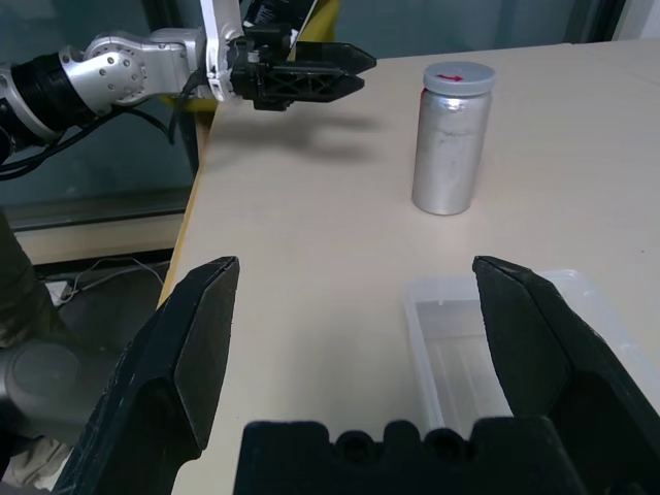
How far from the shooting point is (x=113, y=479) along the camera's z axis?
0.063 m

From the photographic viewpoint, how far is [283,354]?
0.810 feet

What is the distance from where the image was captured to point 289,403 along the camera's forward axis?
0.722ft

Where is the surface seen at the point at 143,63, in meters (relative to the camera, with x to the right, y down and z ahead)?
(-0.158, -0.164, 0.358)

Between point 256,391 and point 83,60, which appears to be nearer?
point 256,391

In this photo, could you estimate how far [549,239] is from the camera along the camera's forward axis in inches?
12.54

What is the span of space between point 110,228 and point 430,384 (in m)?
1.605

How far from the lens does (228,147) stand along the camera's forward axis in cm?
48.9

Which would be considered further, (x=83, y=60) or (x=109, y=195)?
(x=109, y=195)

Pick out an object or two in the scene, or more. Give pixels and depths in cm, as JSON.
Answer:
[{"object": "box", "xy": [459, 363], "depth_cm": 23.1}]

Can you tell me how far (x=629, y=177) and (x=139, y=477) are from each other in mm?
468

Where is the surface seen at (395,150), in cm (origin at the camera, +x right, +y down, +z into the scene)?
(8.4, -11.2, 46.2)

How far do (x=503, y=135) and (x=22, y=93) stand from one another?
1.611 ft

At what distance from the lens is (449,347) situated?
9.46 inches

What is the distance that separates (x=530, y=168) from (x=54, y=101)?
1.498ft

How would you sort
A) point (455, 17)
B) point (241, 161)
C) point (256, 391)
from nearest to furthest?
point (256, 391) < point (241, 161) < point (455, 17)

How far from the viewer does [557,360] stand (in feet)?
0.268

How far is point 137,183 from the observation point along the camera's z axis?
1.497 m
